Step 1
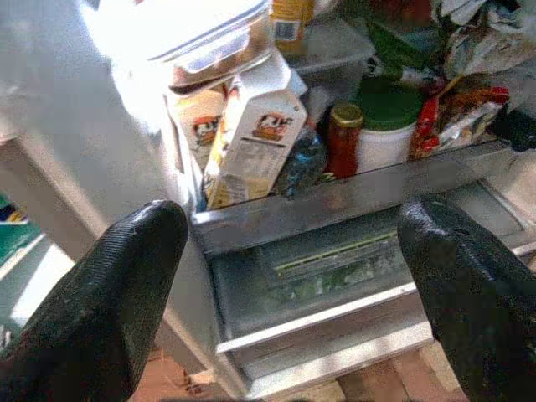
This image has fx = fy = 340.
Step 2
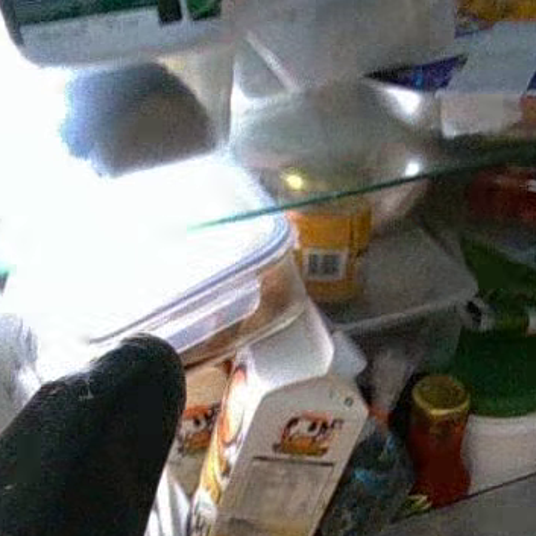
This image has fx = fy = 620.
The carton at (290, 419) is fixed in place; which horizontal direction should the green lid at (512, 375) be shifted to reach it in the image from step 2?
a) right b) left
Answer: b
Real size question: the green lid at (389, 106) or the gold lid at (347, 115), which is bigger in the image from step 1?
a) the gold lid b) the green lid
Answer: b
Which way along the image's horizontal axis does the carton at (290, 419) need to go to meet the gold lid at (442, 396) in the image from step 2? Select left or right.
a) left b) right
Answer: b
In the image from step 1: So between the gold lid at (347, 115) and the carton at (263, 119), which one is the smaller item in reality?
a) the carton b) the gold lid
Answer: b
